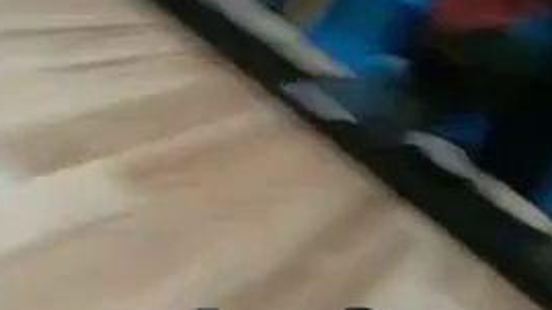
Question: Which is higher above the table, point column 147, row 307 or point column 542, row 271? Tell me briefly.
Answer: Of point column 147, row 307 and point column 542, row 271, point column 542, row 271 is higher.

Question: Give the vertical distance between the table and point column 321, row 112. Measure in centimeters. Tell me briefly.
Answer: Relative to the table, the height of point column 321, row 112 is 1.9 cm.

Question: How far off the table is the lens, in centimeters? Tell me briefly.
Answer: The camera is 20.8 cm above the table.

